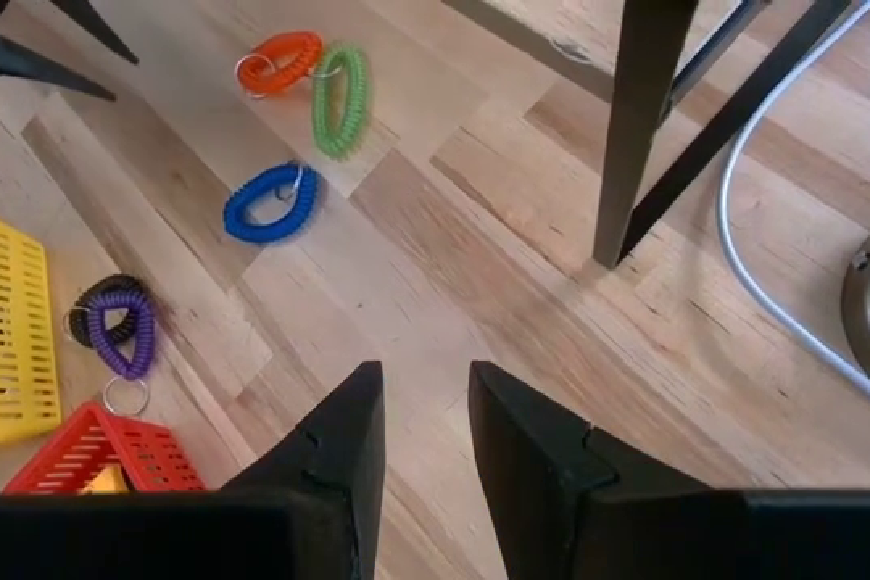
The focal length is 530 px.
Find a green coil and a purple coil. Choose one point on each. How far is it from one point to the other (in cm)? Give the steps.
Green coil: pixel (337, 136), depth: about 29.4 cm
Purple coil: pixel (126, 298), depth: about 30.7 cm
Difference across the image: about 15.6 cm
Depth difference = 30.7 - 29.4 = 1.3 cm
Total distance = sqrt(difference across the image^2 + depth difference^2) = sqrt(15.6^2 + 1.3^2) = 15.7 cm
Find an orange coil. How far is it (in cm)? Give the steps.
Position in the image: (295, 45)
Edges: (245, 86), (317, 35)
Size in the image = sqrt((317 - 245)^2 + (86 - 35)^2) = 88 px
Real size: about 5.3 cm
Depth = focal length * real size / size in the image = 530 * 5.3 / 88 = 31.9 cm
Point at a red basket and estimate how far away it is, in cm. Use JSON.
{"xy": [123, 442], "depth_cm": 24.7}
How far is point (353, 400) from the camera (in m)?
0.085
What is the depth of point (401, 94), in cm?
28.9
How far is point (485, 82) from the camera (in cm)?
27.3
